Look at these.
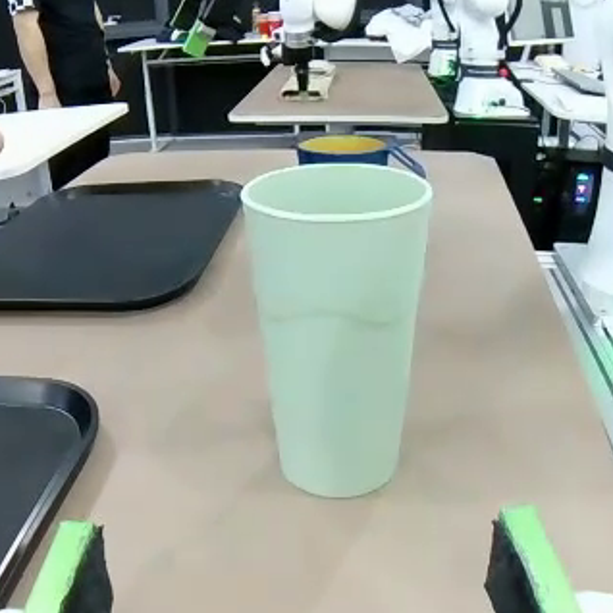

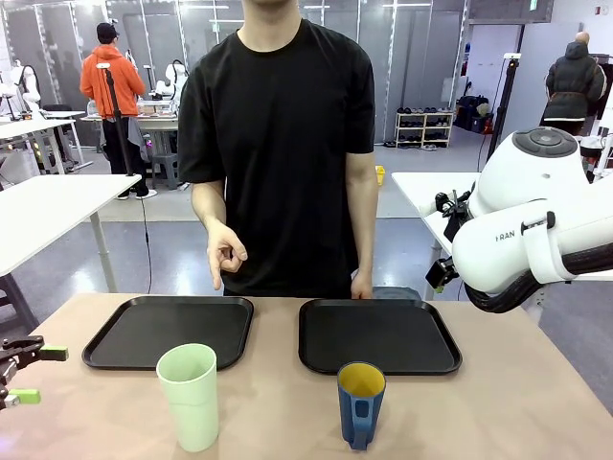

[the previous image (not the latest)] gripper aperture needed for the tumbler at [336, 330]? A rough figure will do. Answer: It's about 73 mm across.
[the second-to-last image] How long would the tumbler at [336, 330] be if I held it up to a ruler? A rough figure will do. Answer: About 173 mm.
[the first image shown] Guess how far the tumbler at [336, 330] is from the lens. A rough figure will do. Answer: Close to 311 mm.
